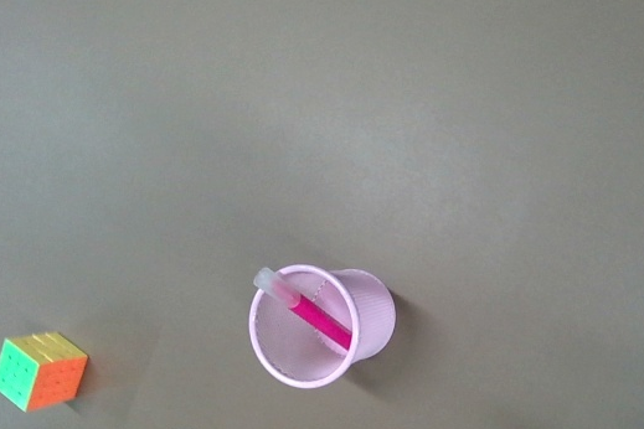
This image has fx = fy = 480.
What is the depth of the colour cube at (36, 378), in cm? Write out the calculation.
Real size ≈ 9.3 cm
Endpoints: (27, 410), (51, 332)
Size in pixels = √((51 - 27)² + (410 - 332)²) = 82 px
Distance = focal length × real size / size in pixels = 480 × 9.3 / 82 = 54.4 cm
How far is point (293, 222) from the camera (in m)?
0.455
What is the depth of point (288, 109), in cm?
45.3
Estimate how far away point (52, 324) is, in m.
0.576
